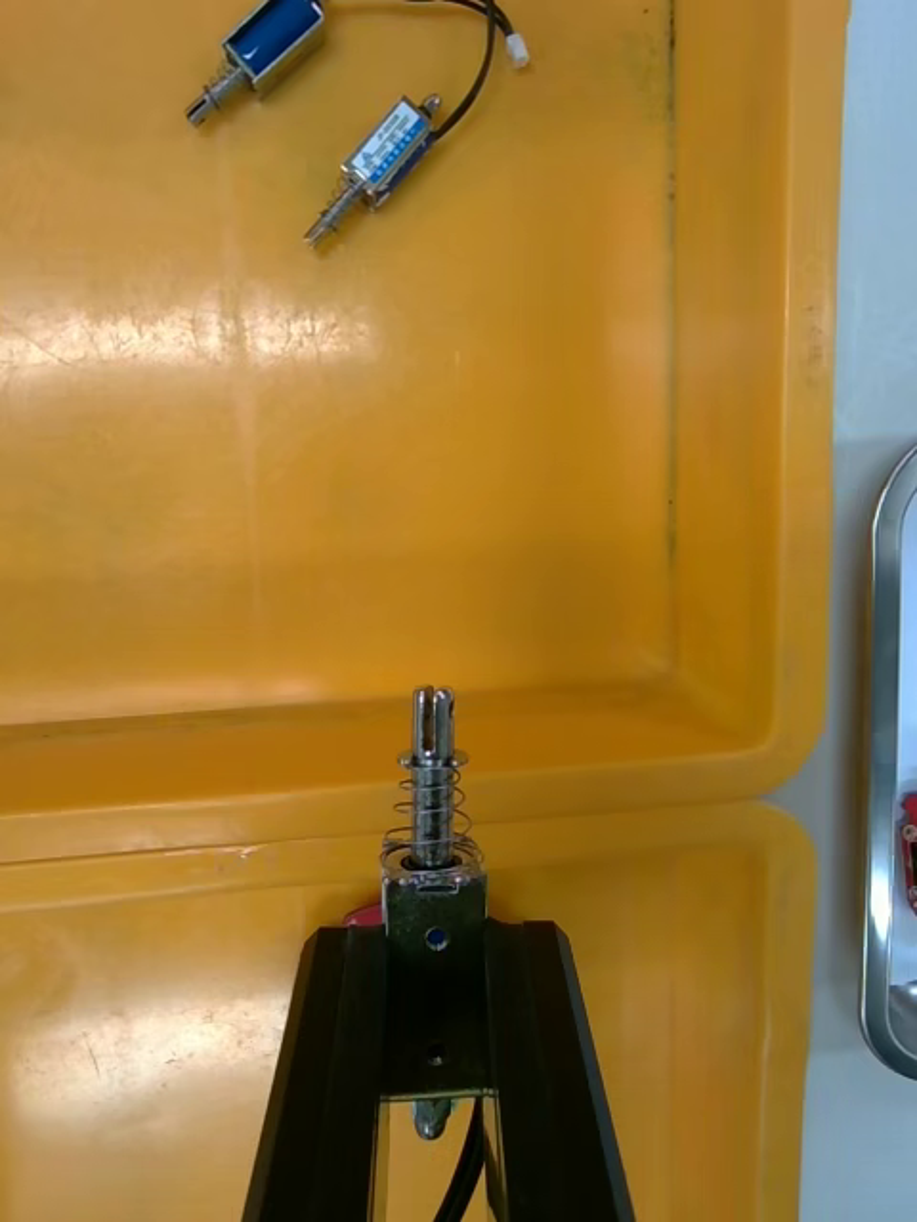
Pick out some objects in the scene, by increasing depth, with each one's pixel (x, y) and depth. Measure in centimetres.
1. yellow plastic bin: [541, 436]; 26.8 cm
2. yellow plastic bin: [144, 1005]; 28.7 cm

